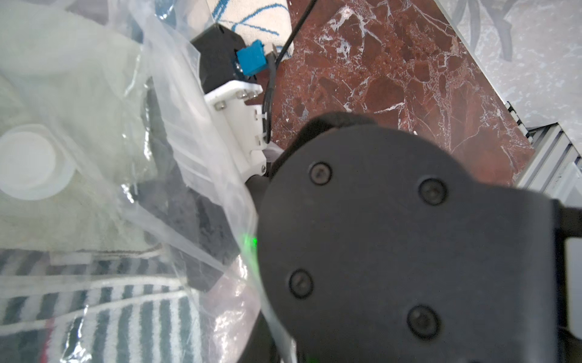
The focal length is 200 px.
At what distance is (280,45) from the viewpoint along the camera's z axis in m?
0.235

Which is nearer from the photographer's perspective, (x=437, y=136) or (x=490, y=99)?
(x=437, y=136)

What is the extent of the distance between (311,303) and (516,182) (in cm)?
48.4

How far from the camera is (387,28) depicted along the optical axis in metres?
0.320

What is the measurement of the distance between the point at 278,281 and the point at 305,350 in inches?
0.67

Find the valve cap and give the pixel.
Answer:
[28, 163]

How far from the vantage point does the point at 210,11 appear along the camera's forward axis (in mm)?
219

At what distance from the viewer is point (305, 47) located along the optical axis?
0.911 ft

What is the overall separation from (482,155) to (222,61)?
421 millimetres

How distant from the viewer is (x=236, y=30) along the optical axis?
0.221 m

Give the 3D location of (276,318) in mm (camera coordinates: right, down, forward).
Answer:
(-4, 39, 62)

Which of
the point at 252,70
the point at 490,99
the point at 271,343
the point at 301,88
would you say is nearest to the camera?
the point at 271,343

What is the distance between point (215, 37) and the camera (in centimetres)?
11.4

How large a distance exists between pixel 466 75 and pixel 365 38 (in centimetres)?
20.0

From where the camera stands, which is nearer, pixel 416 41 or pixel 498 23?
pixel 416 41

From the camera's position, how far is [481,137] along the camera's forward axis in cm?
34.1

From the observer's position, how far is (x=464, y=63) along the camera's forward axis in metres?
0.353

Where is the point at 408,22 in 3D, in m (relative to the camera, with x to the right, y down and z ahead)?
(0.195, -0.242, 0.333)
